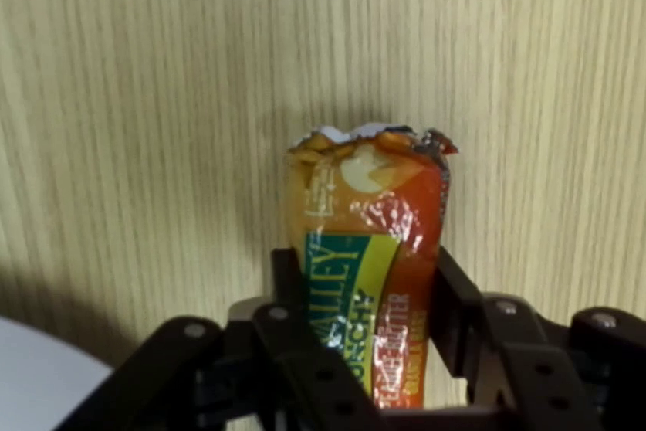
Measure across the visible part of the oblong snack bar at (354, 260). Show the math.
Actual size ≈ 3.6 cm
Opposite edges: (297, 253), (433, 271)
Size in pixels = sqrt((433 - 297)^2 + (271 - 253)^2) = 137 px
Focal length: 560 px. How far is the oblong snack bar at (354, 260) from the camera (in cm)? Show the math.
Distance from the camera = focal length * actual size / size in pixels = 560 * 3.6 / 137 = 14.7 cm
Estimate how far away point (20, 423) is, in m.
0.192
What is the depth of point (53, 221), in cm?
18.0
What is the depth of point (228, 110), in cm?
17.7
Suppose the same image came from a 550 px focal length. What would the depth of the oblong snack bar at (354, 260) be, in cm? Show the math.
Distance from the camera = focal length * actual size / size in pixels = 550 * 3.6 / 137 = 14.5 cm
